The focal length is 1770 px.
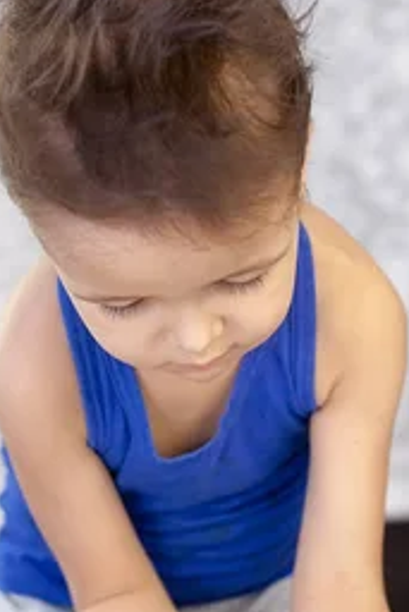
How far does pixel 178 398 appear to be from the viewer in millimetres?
1038

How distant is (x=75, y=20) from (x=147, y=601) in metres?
0.37

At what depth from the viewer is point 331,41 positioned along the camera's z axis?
181cm

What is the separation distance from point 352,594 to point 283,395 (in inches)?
4.8

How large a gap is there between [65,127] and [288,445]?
0.36 metres

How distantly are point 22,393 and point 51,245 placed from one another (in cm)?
22

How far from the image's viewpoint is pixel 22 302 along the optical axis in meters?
1.01

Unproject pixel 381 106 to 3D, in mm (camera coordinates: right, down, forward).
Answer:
(183, -206, 1845)

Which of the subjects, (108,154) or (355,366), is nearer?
(108,154)

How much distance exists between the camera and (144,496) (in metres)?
1.07

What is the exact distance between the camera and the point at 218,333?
0.79m

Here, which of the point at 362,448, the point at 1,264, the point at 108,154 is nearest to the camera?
the point at 108,154

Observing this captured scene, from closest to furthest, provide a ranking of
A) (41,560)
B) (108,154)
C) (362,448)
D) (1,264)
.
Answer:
(108,154)
(362,448)
(41,560)
(1,264)

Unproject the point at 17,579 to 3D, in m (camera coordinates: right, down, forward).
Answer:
(-0.12, 0.18, 1.17)

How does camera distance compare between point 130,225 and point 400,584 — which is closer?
point 130,225

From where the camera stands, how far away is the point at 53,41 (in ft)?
2.52

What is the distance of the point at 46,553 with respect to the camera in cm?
115

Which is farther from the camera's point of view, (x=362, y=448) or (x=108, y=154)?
(x=362, y=448)

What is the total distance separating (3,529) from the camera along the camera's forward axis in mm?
1205

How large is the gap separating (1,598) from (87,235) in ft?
1.58

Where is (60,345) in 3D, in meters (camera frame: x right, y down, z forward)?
(-0.08, 0.02, 1.00)

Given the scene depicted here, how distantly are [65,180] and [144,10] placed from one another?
79 mm

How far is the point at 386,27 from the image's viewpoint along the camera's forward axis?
1834 millimetres
